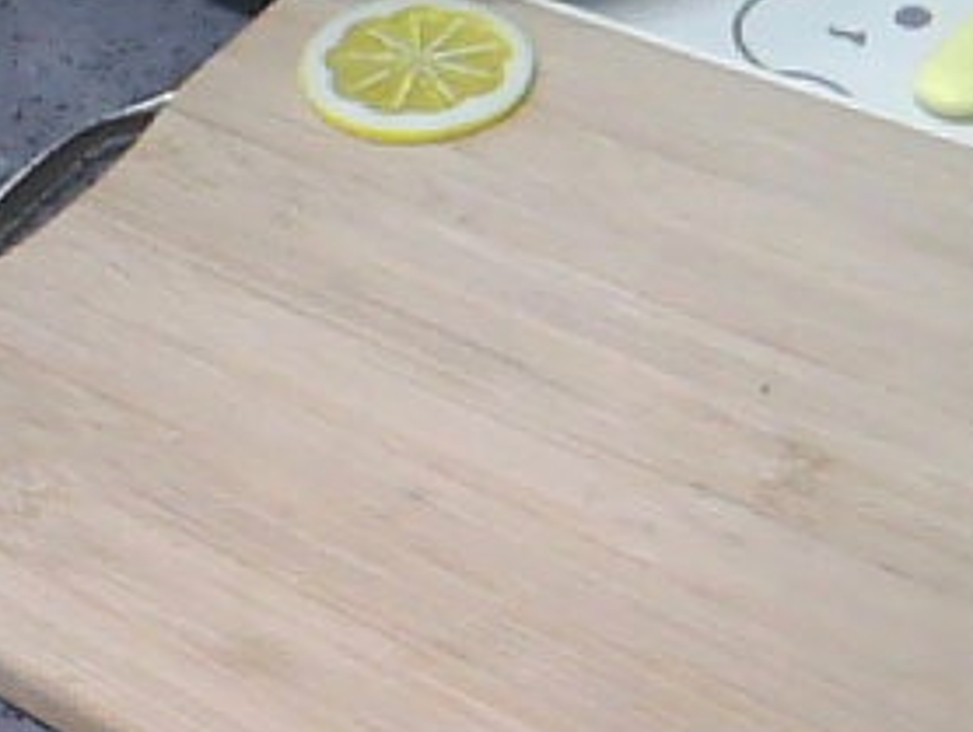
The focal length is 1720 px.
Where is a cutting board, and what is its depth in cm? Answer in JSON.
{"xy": [523, 502], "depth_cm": 34.8}
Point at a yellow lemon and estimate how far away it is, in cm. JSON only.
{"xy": [404, 71], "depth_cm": 43.4}
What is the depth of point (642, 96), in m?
0.427
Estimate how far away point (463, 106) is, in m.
0.424
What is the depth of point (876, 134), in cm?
41.2
